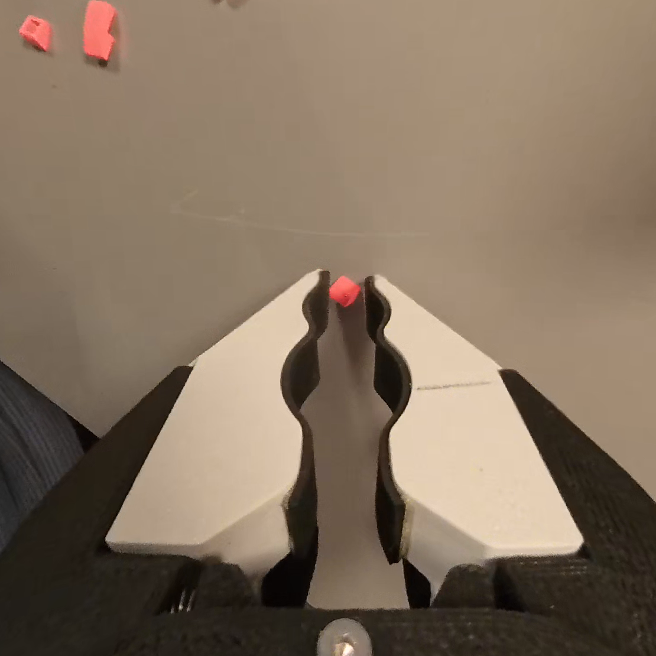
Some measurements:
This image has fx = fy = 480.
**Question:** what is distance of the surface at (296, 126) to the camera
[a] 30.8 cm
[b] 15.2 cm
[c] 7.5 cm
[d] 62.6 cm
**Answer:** [b] 15.2 cm

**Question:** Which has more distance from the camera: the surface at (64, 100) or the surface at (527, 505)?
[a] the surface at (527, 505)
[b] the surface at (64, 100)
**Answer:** [b] the surface at (64, 100)

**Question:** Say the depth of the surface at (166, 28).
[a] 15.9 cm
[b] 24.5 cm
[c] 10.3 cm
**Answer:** [a] 15.9 cm

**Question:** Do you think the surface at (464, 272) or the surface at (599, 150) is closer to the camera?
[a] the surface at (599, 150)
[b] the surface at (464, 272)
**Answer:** [a] the surface at (599, 150)

